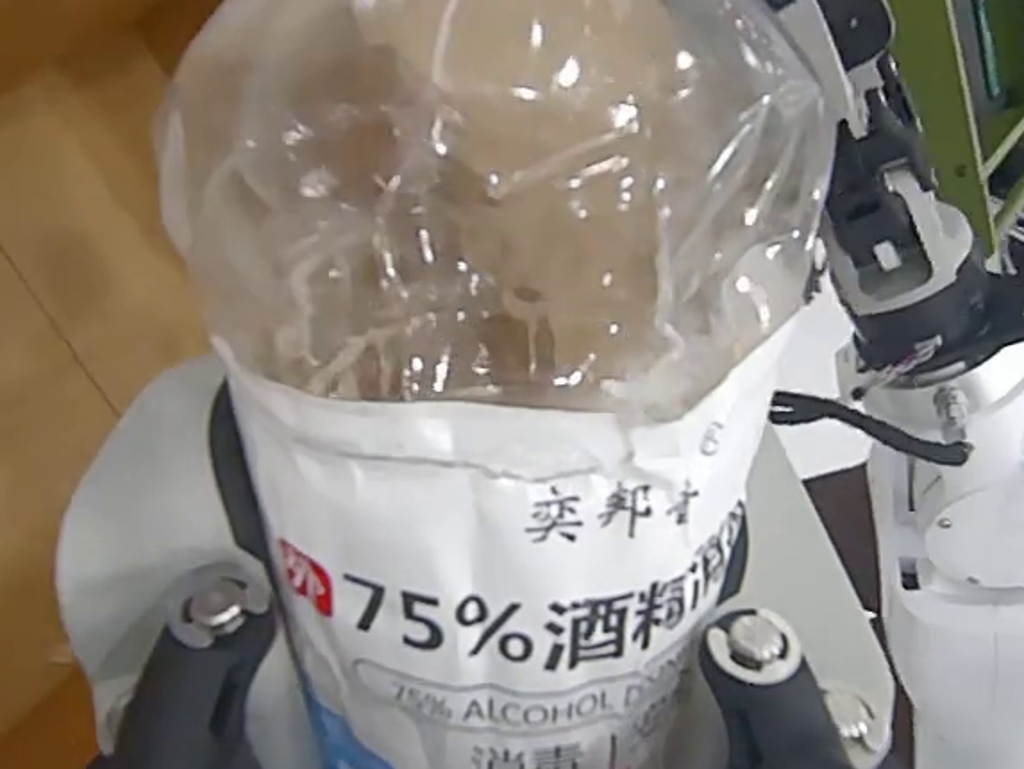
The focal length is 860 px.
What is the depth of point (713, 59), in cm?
6.9
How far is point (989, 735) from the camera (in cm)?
47.1
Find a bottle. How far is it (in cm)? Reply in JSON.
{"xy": [492, 195], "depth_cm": 6.6}
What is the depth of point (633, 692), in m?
0.09
